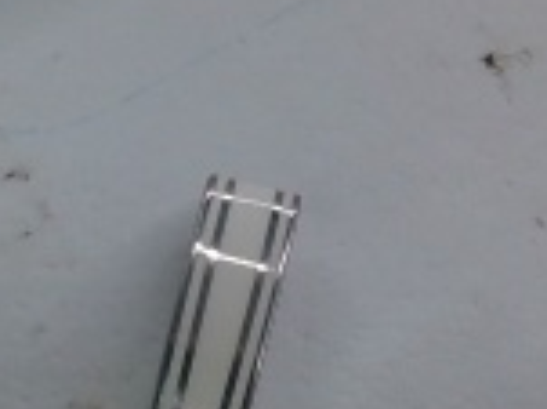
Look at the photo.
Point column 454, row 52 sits 7.9 inches from the camera.
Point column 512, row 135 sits 7.5 inches from the camera.
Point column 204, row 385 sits 5.4 inches from the camera.
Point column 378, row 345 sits 6.2 inches from the camera.
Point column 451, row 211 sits 6.9 inches from the camera.
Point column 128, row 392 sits 5.7 inches from the camera.
